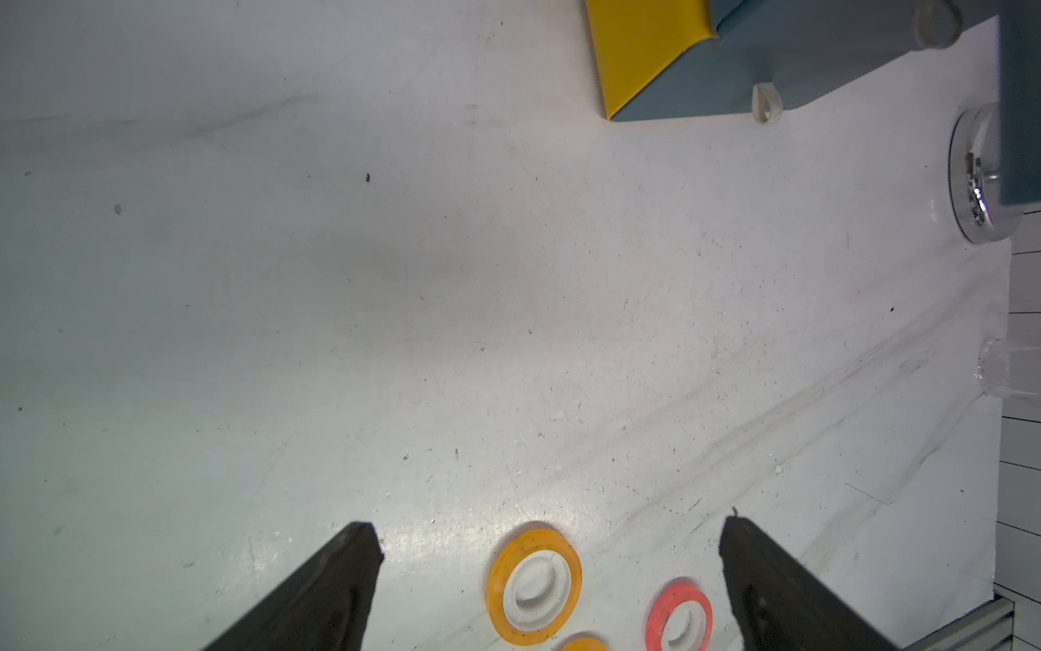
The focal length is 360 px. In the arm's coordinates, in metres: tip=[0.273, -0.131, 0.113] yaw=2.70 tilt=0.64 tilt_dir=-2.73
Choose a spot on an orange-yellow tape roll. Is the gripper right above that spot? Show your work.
Orange-yellow tape roll: pixel (533, 541)
Where the gripper would land: (448, 434)
Gap right in the picture: about 0.045 m
Gap up in the picture: about -0.060 m
Picture right, in the arm's axes = (cos(yaw), sin(yaw)) = (cos(2.70), sin(2.70)) = (-0.904, 0.427)
Picture up, in the arm's axes = (-sin(yaw), cos(yaw)) = (-0.427, -0.904)
Move = gap right * picture right + gap up * picture up = 0.045 * (-0.904, 0.427) + (-0.060) * (-0.427, -0.904) = (-0.015, 0.073) m
Goal = tip + move = (0.273, -0.131) + (-0.015, 0.073) = (0.258, -0.058) m
Distance to move = sqrt((-0.015)^2 + 0.073^2) = 0.075 m
Lined up (within 0.02 m)? 0.075 >= 0.02, so no
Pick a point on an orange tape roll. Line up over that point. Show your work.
Orange tape roll: pixel (533, 591)
Where the gripper would land: (448, 434)
Gap right in the picture: about 0.047 m
Gap up in the picture: about -0.090 m
Picture right, in the arm's axes = (cos(yaw), sin(yaw)) = (cos(2.70), sin(2.70)) = (-0.904, 0.427)
Picture up, in the arm's axes = (-sin(yaw), cos(yaw)) = (-0.427, -0.904)
Move = gap right * picture right + gap up * picture up = 0.047 * (-0.904, 0.427) + (-0.090) * (-0.427, -0.904) = (-0.004, 0.101) m
Goal = tip + move = (0.273, -0.131) + (-0.004, 0.101) = (0.269, -0.030) m
Distance to move = sqrt((-0.004)^2 + 0.101^2) = 0.101 m
Lined up to begin with (within 0.02 m)? 0.101 >= 0.02, so no
